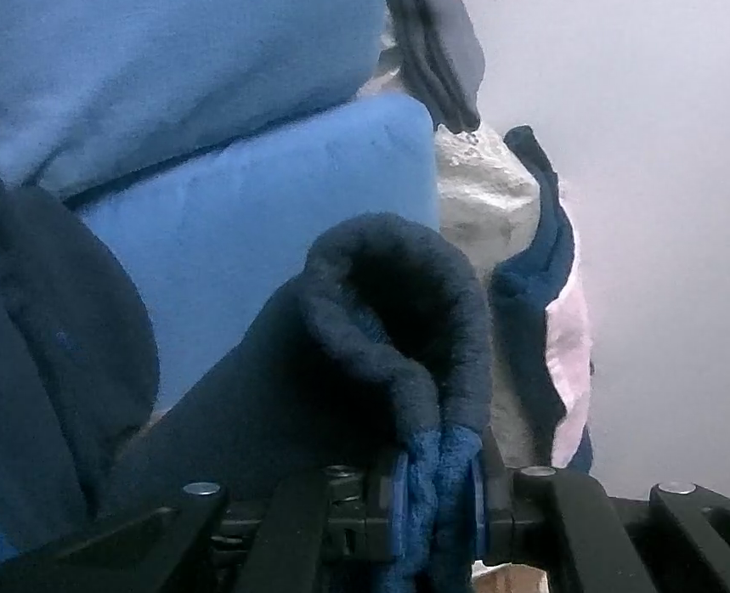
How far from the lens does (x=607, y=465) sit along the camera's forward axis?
3.382ft

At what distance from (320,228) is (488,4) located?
15.37 inches

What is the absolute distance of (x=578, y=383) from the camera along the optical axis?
2.233ft

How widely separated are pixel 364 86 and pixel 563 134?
1.163 ft

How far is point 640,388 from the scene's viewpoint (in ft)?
3.12

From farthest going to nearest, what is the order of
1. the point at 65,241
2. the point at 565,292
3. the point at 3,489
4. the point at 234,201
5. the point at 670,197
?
the point at 670,197 → the point at 565,292 → the point at 234,201 → the point at 65,241 → the point at 3,489

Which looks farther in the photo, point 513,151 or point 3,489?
point 513,151

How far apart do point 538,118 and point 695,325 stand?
0.44m

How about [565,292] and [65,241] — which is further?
[565,292]

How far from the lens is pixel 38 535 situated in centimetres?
31.8

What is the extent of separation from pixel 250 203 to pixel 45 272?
0.479 feet

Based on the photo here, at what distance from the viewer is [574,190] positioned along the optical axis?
0.78 metres

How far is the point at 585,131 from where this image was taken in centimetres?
73.8

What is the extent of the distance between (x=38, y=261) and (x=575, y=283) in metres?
0.51

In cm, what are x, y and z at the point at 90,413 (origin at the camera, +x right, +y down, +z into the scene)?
(-17.7, 7.3, 37.2)

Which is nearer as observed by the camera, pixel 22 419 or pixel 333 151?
pixel 22 419

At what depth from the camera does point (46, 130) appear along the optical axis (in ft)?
1.06

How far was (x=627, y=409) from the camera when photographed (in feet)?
3.18

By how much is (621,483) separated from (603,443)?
0.13 m

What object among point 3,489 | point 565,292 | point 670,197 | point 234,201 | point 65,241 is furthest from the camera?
point 670,197

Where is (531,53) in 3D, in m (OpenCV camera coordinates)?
(0.190, -0.288, 0.686)

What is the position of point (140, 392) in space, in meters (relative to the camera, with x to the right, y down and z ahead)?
(-0.154, 0.064, 0.408)

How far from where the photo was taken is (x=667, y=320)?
2.915 ft
